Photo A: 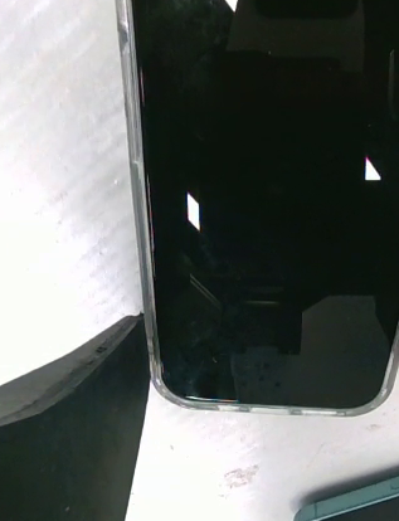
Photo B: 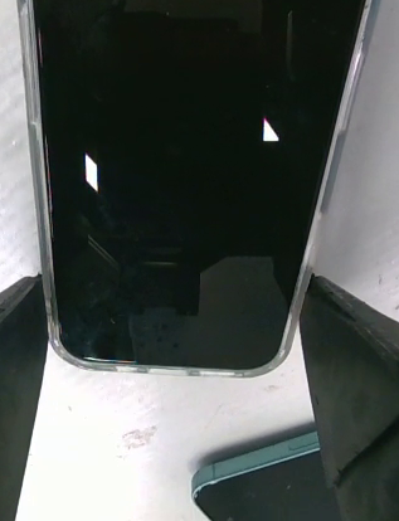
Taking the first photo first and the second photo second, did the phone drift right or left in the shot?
Left.
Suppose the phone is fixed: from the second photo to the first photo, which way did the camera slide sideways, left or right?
Left.
